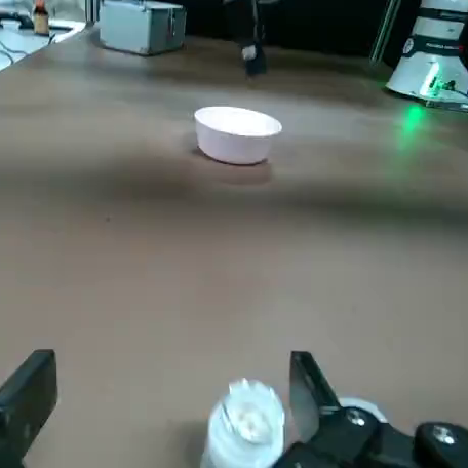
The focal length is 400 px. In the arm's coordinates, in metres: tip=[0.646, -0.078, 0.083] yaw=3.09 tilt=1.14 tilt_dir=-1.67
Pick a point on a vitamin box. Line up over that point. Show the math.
Vitamin box: pixel (246, 427)
Spot straight below the gripper: (166, 461)
Offset right in the picture ≈ 0.032 m
Offset up in the picture ≈ -0.007 m (measured in the arm's xy plane; from this camera angle, the point appears above the landing spot)
Picture right, in the arm's axes = (cos(yaw), sin(yaw)) = (cos(3.09), sin(3.09)) = (-0.999, 0.052)
Picture up, in the arm's axes = (-sin(yaw), cos(yaw)) = (-0.052, -0.999)
Move = offset right * picture right + offset up * picture up = 0.032 * (-0.999, 0.052) + (-0.007) * (-0.052, -0.999) = (-0.032, 0.009) m
New position = tip + move = (0.646, -0.078) + (-0.032, 0.009) = (0.614, -0.069) m
Length of the move = sqrt((-0.032)^2 + 0.009^2) = 0.033 m
Lined up already (within 0.02 m)? 0.033 >= 0.02, so no
